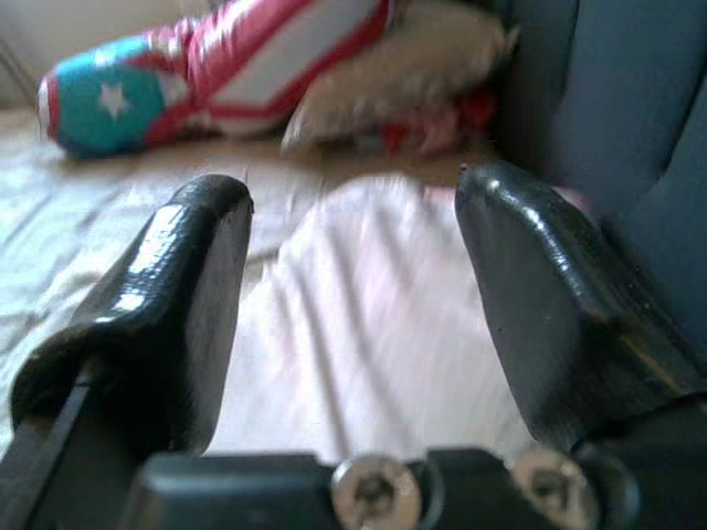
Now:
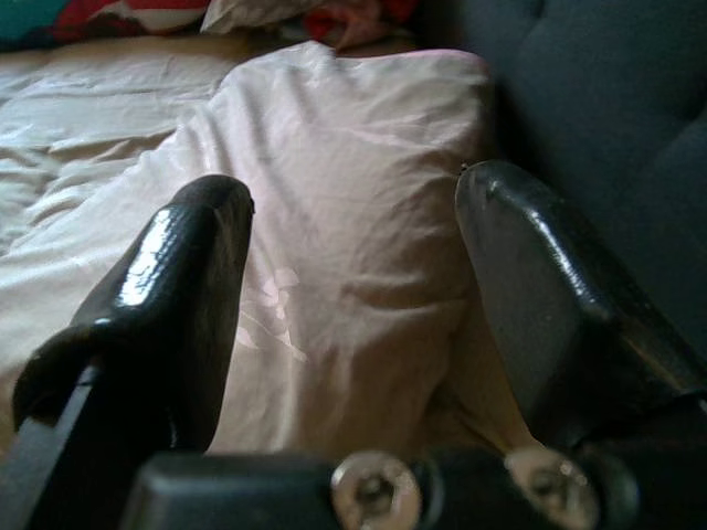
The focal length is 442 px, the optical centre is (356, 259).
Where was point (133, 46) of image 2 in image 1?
[213, 152]
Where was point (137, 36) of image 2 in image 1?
[219, 140]
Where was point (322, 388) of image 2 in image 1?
out of view
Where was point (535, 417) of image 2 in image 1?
on the gripper
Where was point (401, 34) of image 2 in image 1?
[478, 143]
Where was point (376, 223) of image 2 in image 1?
hidden
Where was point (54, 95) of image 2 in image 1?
[142, 207]
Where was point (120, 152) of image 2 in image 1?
hidden
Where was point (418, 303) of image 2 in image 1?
out of view
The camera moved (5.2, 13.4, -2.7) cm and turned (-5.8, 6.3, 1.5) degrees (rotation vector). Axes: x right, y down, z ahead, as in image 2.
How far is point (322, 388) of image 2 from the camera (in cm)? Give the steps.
Same point in image 1: out of view, so can't triangulate
Depth by eye: about 22.9 cm
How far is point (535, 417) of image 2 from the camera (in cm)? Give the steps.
Same point in image 1: it moves with the camera, so can't triangulate
Depth by eye: about 6.9 cm
